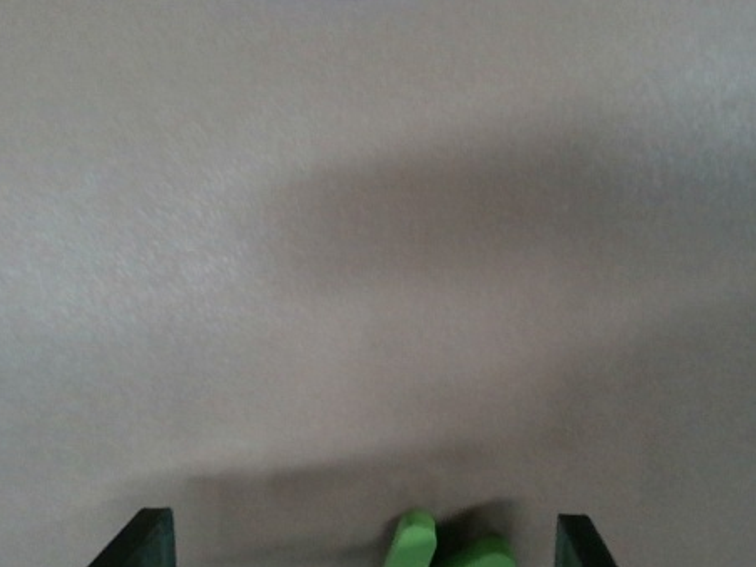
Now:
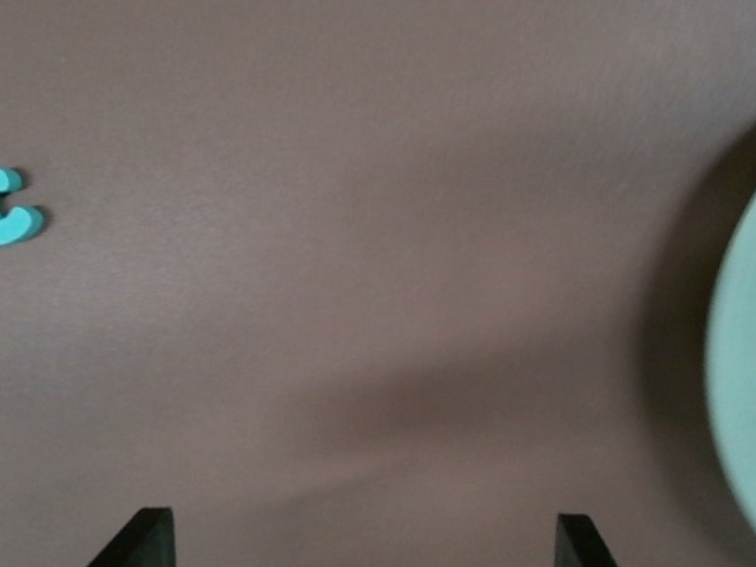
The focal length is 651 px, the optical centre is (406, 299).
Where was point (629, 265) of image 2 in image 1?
out of view
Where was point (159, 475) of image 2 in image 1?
[546, 349]
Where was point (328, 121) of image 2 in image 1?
out of view
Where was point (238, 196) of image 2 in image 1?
out of view
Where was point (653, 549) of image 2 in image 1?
out of view
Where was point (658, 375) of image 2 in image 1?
out of view
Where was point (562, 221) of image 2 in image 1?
out of view
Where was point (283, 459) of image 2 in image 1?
[726, 329]
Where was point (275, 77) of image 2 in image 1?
out of view
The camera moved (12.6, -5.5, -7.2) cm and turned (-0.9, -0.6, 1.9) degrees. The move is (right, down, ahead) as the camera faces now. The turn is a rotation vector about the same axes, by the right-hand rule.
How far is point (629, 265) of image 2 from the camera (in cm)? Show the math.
Same point in image 1: out of view, so can't triangulate
Depth ≈ 22.4 cm
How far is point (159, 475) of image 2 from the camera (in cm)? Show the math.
Same point in image 1: (546, 349)
Lens distortion: small
Corrected for the turn = (546, 349) rotated by (0.9, 0.6, -1.9) degrees = (554, 334)
Parallax in x = 554 − 159 = 395 px
Pixels from centre = 554 − 406 = 148 px
Depth = (focal length × move right − pixels from centre × move ahead) ÷ parallax = (651 × 12.6 − 148 × (-7.2)) ÷ 395 = (8202.6 − (-1065.6)) ÷ 395 = 9268.2 ÷ 395 = 23.5 cm
